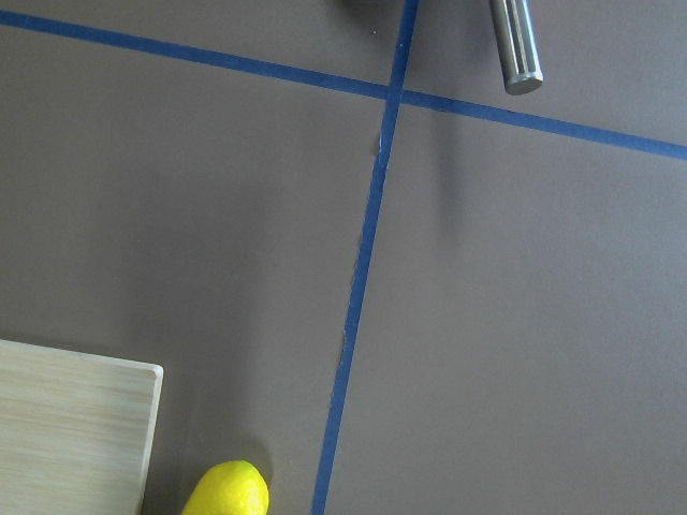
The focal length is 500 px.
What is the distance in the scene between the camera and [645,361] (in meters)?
0.386

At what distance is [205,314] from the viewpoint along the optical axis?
365 millimetres

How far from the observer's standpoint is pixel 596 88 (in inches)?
14.98

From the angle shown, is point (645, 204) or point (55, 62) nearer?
point (55, 62)

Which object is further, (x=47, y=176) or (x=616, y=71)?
(x=616, y=71)

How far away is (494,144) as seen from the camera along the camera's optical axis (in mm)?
376

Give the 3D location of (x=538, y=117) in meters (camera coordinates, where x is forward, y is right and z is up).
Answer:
(0.377, 0.147, 0.105)

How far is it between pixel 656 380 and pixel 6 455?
0.484 m

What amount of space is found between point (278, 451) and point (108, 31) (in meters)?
0.331

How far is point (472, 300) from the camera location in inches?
14.82

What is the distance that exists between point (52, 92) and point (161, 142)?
85 millimetres

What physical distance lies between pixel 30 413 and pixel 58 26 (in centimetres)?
27.7

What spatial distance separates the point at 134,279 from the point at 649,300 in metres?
0.391

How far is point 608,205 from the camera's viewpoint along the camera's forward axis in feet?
1.254

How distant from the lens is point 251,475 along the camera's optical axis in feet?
1.119

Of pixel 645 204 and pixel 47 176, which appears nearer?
pixel 47 176

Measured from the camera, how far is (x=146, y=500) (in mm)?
363

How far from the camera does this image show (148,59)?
360 mm

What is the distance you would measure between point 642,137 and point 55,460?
49.6 centimetres

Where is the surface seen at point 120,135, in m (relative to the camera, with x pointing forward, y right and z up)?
(0.360, -0.162, 0.087)

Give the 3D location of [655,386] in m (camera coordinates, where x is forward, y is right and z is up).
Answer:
(0.386, 0.242, -0.102)
